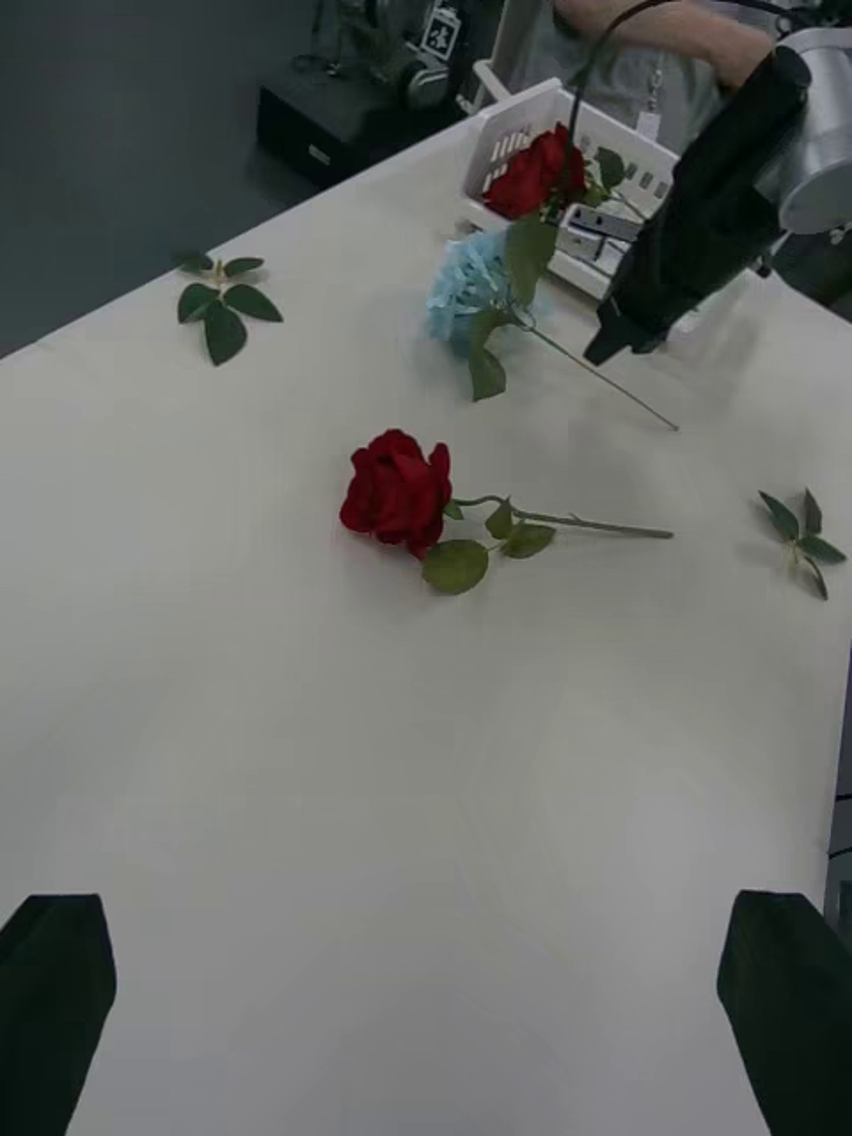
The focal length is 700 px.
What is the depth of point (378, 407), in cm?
63.2
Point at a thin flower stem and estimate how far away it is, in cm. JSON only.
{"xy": [542, 338], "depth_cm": 76.5}
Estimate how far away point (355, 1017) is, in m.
0.359
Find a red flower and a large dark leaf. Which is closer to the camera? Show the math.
Red flower: at (391, 490), depth ≈ 49.1 cm
Large dark leaf: at (222, 332), depth ≈ 61.9 cm
Comparison: 49.1 < 61.9
Answer: red flower
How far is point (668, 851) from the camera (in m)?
0.465
